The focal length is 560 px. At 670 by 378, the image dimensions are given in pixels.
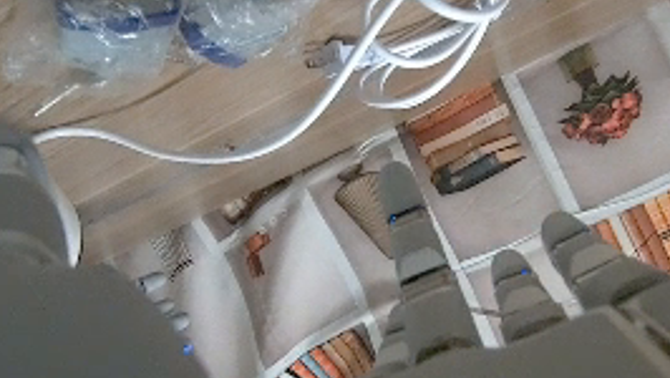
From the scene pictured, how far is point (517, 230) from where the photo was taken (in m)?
0.713

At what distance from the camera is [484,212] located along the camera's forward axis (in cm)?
72.7

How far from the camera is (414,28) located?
0.400 metres

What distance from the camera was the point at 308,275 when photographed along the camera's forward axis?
0.829 metres

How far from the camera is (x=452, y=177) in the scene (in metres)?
0.740

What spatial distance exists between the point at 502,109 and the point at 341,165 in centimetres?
22.7

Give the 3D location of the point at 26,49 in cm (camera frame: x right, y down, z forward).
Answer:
(-12.3, -5.1, 23.1)

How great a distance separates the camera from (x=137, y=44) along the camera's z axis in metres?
0.213

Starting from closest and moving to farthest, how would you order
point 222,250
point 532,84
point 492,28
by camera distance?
point 492,28 → point 532,84 → point 222,250

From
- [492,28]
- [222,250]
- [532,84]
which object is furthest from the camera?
[222,250]

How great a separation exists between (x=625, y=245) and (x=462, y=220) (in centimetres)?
20.0

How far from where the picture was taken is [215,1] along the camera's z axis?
0.226 metres

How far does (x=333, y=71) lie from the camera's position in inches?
15.00

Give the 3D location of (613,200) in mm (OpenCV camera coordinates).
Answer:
(342, 13, 670)

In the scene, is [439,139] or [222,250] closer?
[439,139]

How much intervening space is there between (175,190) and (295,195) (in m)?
0.227

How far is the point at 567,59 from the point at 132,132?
527 mm

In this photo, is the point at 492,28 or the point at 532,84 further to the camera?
the point at 532,84

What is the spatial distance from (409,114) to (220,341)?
1.525 ft

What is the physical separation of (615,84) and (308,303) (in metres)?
0.497

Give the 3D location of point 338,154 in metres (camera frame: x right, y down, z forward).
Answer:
(0.007, -0.043, 0.785)

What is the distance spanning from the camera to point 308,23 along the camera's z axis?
1.090 ft
